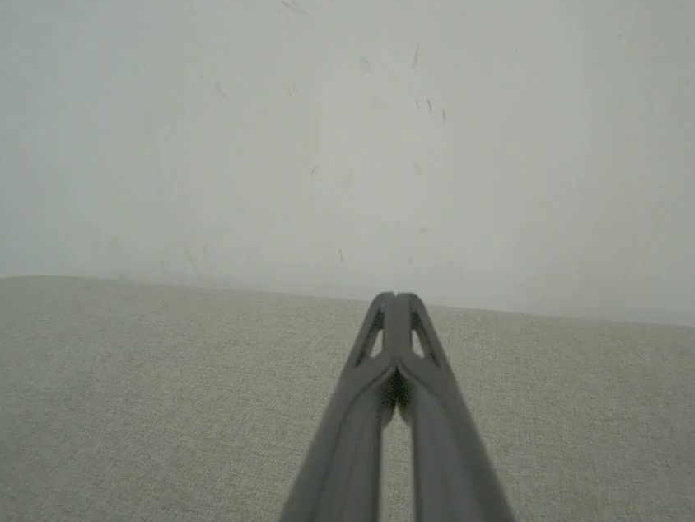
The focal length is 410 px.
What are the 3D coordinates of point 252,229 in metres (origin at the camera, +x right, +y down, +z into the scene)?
(-0.148, -0.050, 0.666)

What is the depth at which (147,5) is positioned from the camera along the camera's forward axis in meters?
0.552

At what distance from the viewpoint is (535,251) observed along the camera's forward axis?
530 mm

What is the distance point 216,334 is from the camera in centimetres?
41.5

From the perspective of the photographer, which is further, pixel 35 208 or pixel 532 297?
pixel 35 208

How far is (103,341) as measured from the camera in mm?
423

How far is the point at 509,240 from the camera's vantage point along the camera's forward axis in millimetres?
535

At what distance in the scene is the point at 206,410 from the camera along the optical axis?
1.047ft

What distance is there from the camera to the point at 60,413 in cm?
33.3

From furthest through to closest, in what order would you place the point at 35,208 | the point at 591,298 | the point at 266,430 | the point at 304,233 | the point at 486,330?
the point at 35,208 → the point at 304,233 → the point at 591,298 → the point at 486,330 → the point at 266,430

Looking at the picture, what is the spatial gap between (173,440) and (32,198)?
709mm

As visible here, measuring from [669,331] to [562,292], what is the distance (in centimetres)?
18.0

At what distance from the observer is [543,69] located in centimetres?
43.0

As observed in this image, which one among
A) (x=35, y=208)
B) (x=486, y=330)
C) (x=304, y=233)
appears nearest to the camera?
(x=486, y=330)

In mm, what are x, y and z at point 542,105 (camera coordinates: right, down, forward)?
(226, -181, 446)

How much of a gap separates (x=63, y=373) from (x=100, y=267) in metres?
0.497

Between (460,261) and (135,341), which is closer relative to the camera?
(135,341)

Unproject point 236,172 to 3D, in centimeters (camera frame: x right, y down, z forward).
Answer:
(-16.2, -13.1, 62.5)

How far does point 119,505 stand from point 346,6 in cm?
50.9

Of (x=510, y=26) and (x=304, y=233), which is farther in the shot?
(x=304, y=233)

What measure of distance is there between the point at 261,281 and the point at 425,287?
0.279 m

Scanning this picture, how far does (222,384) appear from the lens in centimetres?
34.4

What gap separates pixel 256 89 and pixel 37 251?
0.604 meters
